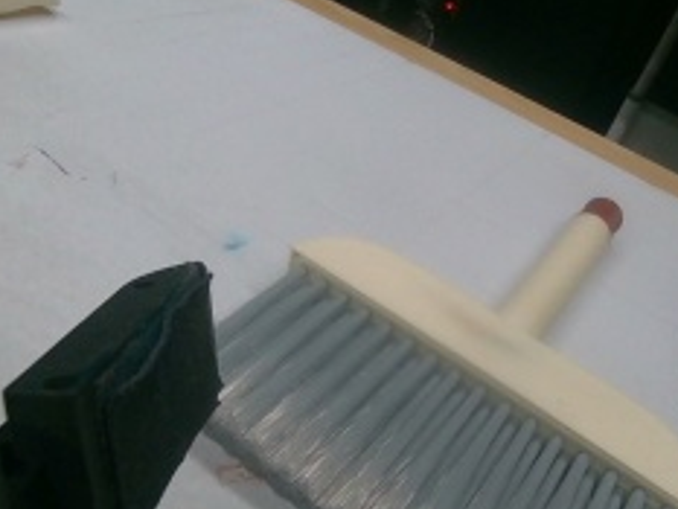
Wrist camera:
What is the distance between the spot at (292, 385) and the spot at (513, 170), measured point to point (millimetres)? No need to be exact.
239
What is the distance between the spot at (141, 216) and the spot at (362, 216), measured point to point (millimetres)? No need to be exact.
97
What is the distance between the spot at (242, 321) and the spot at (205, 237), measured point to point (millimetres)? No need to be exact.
65
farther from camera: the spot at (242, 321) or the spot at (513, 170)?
spot at (513, 170)
